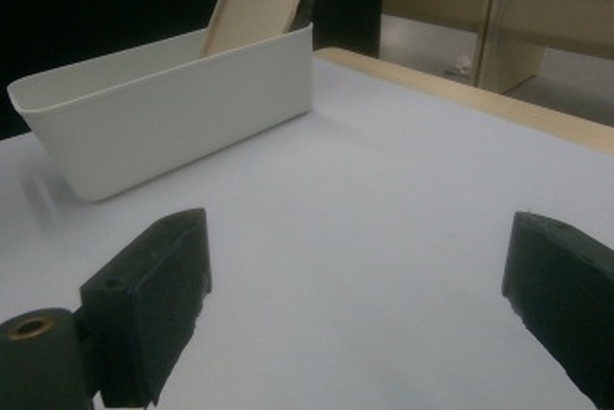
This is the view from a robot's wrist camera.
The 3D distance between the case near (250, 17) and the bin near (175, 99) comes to 16.0 cm.
